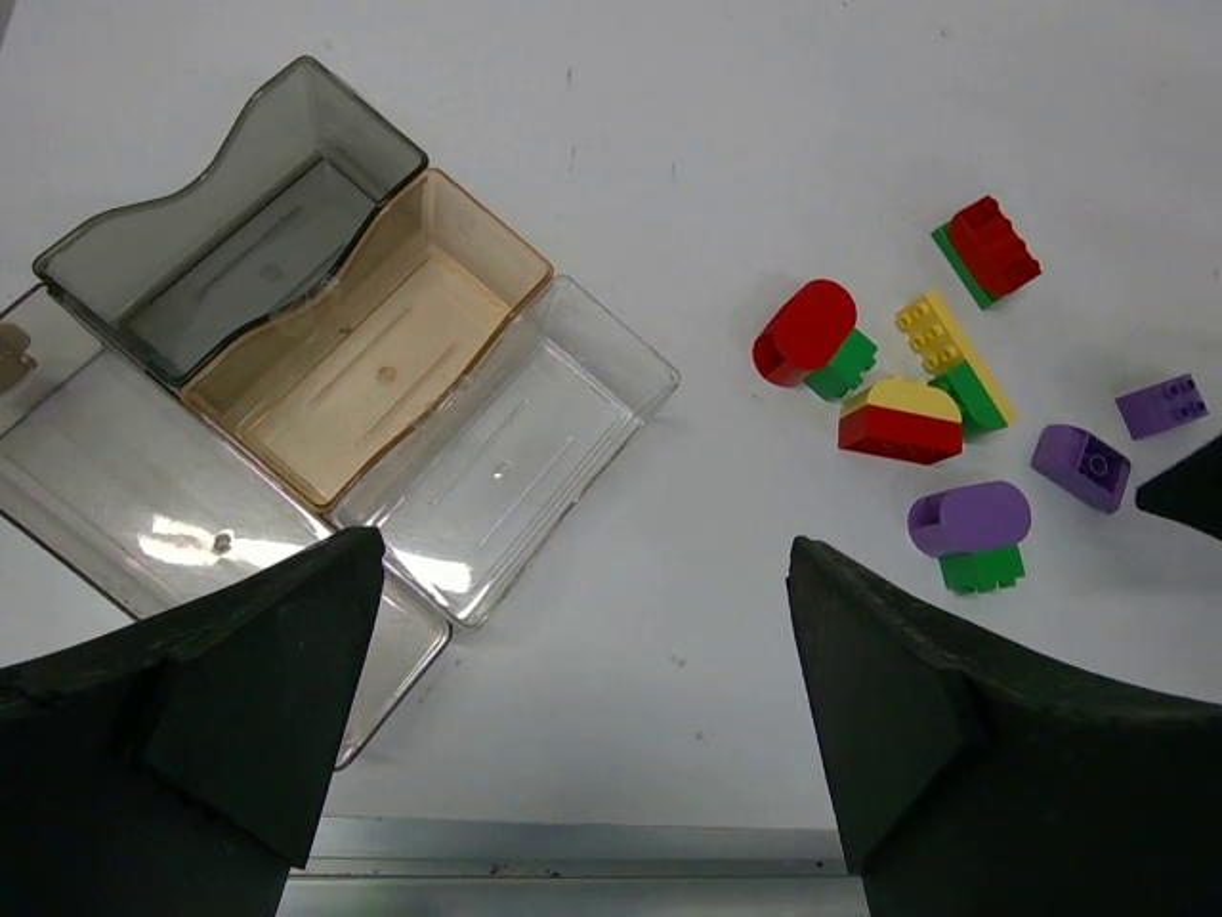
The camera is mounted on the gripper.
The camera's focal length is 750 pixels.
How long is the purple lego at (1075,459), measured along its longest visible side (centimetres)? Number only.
5.8
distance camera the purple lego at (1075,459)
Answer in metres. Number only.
0.468
